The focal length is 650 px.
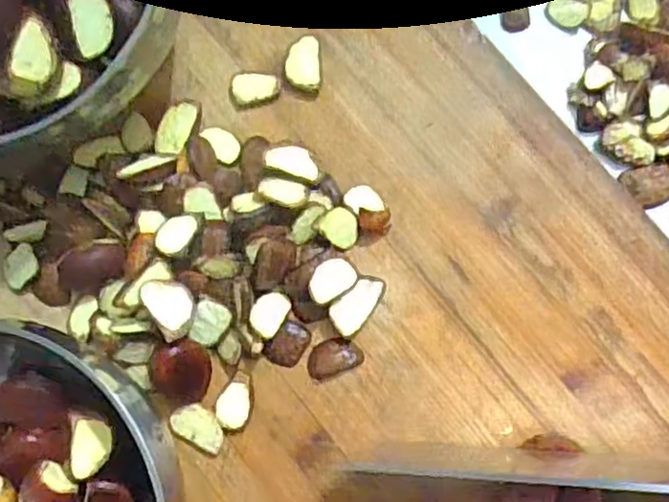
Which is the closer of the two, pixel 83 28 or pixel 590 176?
pixel 83 28

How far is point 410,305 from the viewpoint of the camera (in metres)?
0.289

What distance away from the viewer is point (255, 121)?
30.2 cm

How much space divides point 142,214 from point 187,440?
0.337 ft

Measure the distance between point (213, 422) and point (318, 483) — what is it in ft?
0.177

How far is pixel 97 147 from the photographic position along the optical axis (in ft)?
0.981

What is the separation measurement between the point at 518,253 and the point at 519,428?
0.076 metres

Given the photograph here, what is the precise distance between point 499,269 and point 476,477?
3.56 inches

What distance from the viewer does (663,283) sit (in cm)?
27.5

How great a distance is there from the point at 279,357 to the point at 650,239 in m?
0.169

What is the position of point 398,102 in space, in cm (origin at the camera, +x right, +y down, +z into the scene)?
(2.9, -6.7, 29.4)

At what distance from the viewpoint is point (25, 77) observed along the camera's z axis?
22.7cm

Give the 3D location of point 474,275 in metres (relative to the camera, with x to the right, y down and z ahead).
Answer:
(0.061, 0.011, 0.285)

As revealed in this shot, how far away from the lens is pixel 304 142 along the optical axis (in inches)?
11.74

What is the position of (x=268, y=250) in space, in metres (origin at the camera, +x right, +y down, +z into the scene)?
(-0.027, 0.000, 0.273)

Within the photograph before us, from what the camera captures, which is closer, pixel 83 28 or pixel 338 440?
pixel 83 28

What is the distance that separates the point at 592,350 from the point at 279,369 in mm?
137

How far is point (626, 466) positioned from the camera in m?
0.271

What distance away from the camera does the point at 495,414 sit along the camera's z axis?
0.281m

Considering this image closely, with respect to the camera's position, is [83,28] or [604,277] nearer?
[83,28]

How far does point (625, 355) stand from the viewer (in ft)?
0.903
